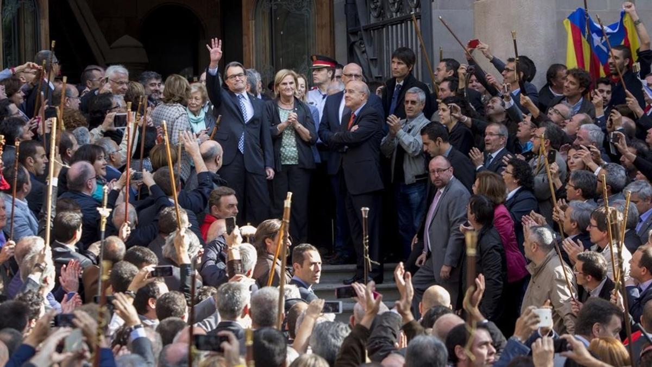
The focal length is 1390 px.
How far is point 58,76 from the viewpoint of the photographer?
56.6 ft

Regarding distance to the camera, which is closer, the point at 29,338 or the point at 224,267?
the point at 29,338

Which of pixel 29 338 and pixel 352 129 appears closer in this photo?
pixel 29 338

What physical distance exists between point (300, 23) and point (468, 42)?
3.21 m

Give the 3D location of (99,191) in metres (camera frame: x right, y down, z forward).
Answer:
(-1.82, 0.06, 11.15)

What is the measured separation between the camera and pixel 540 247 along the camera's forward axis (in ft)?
32.7

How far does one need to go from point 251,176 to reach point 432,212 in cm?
194

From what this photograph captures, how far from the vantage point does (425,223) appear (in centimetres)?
1138

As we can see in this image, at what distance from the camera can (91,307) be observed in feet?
22.7

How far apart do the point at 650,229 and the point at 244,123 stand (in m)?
3.86

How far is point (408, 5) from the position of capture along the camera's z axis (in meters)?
14.8

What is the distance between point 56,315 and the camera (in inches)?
296

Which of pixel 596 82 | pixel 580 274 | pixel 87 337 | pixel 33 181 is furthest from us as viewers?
pixel 596 82

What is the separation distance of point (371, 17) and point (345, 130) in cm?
379

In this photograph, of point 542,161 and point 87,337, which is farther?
point 542,161

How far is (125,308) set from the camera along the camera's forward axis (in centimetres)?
704

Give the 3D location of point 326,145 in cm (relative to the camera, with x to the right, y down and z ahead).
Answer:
(1, -34, 1268)

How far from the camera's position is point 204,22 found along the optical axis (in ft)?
71.5

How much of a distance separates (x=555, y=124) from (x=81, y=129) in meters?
4.05

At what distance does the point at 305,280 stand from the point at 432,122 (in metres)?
2.70

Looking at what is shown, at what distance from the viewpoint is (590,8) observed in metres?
14.6

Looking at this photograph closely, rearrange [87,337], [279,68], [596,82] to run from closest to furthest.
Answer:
[87,337] < [596,82] < [279,68]

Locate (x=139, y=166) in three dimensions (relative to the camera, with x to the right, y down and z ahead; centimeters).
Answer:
(-159, -14, 1187)
